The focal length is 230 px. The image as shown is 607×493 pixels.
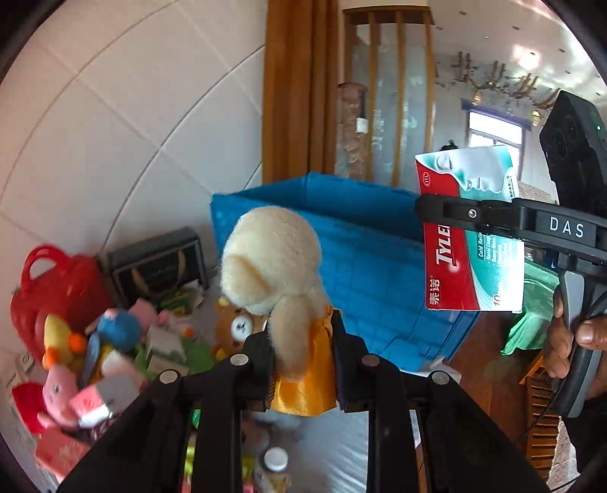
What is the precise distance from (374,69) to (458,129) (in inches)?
117.77

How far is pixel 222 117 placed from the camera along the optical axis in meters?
0.740

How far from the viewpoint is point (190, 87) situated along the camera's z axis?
1.898 feet

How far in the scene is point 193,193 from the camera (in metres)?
0.765

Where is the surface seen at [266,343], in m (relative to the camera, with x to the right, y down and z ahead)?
(-0.014, 0.035, 0.089)

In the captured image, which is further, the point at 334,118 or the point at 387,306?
the point at 334,118

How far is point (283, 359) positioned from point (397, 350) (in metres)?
0.336

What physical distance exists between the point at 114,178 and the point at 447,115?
454.3cm

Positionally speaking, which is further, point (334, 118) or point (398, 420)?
point (334, 118)

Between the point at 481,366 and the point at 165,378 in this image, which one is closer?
the point at 165,378

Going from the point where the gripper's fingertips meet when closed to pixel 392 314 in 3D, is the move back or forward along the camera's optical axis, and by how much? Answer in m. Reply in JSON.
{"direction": "forward", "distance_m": 0.199}

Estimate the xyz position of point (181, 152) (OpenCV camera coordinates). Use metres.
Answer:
(-0.415, -0.356, 0.665)

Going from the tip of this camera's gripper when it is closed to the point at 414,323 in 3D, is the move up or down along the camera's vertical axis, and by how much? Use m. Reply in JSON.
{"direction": "down", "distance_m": 0.066}

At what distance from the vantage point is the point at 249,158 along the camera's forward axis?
92.7cm

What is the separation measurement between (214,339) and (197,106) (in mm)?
759

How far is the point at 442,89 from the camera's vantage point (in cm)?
266.6

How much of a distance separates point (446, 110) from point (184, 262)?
4.483 metres

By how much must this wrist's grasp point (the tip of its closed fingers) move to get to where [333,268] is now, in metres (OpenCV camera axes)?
(0.049, -0.016, 0.233)

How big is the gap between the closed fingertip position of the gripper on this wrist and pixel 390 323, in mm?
260

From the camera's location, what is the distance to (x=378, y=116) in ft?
4.643

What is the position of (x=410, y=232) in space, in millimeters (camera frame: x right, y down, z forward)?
(319, -71, 632)

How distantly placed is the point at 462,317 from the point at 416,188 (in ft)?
4.795

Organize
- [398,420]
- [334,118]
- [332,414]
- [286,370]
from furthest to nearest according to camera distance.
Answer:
[334,118]
[332,414]
[286,370]
[398,420]

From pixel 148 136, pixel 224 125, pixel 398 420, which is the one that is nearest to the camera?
pixel 398 420

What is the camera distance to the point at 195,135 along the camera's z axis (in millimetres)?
684

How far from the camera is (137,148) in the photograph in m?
0.528

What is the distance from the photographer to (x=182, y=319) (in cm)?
49.2
